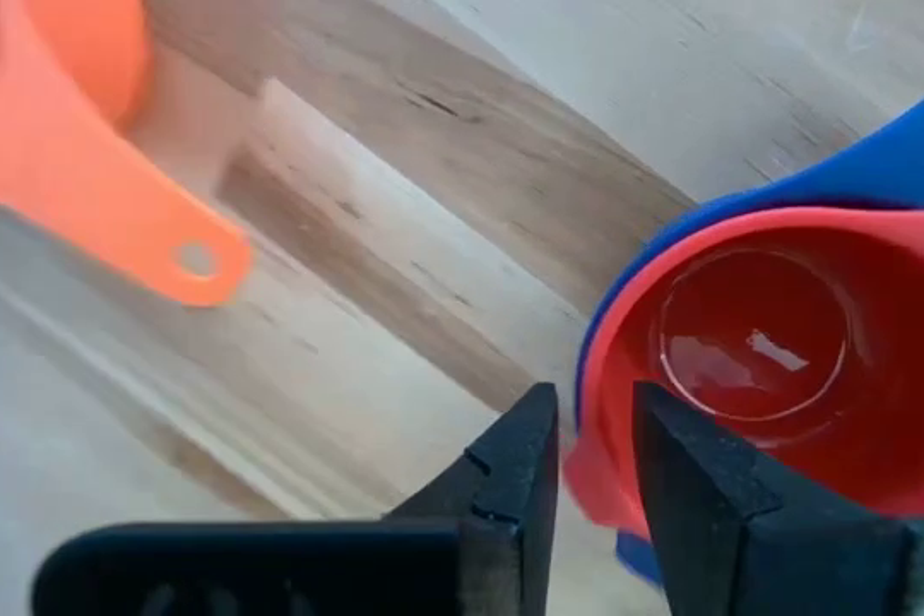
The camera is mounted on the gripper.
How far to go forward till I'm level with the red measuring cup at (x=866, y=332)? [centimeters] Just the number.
1.9
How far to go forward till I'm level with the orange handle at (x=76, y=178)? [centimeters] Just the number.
4.1
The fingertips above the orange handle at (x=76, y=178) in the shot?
no
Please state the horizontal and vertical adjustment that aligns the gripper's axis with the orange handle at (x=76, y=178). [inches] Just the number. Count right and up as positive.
(-4.9, 1.5)
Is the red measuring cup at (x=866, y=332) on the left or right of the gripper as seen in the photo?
right
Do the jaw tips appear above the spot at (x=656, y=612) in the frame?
yes
